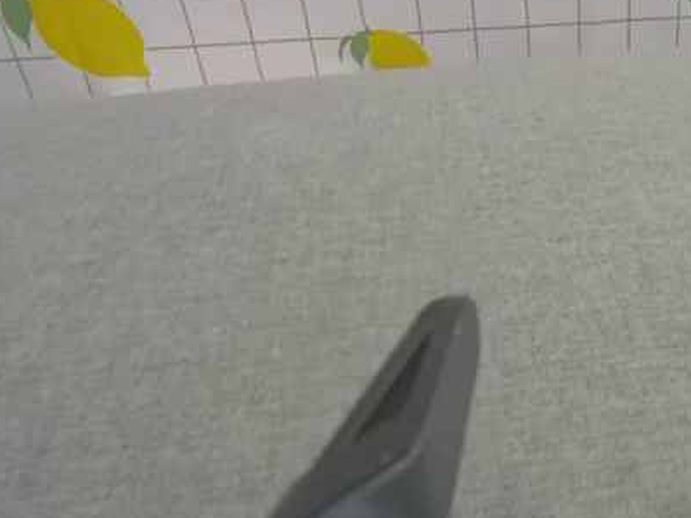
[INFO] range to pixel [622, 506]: 0.125 m
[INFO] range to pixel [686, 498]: 0.123 m
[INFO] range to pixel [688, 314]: 0.157 m
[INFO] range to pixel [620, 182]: 0.202 m
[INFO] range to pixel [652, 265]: 0.172 m
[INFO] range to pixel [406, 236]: 0.199 m
